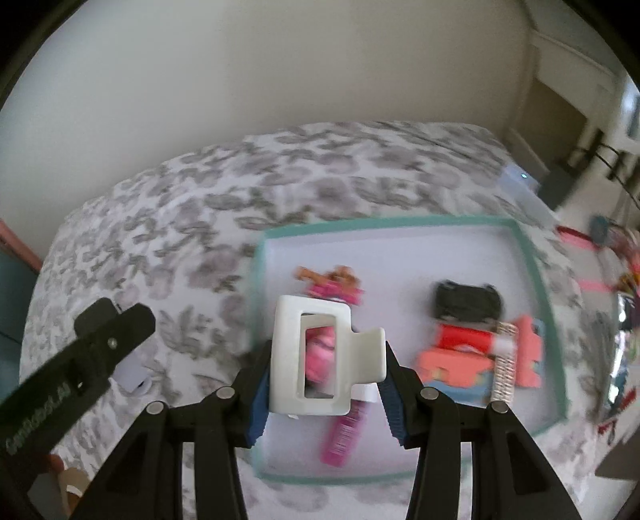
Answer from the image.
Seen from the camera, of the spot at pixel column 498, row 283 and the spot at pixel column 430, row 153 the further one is the spot at pixel column 430, row 153.
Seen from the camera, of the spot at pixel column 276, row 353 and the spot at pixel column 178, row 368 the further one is the spot at pixel column 178, row 368.
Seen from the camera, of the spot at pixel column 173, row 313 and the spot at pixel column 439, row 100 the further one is the spot at pixel column 439, row 100.
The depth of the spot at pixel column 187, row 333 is 24.0 cm.
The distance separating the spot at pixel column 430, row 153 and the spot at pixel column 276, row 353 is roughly 37.0 cm.
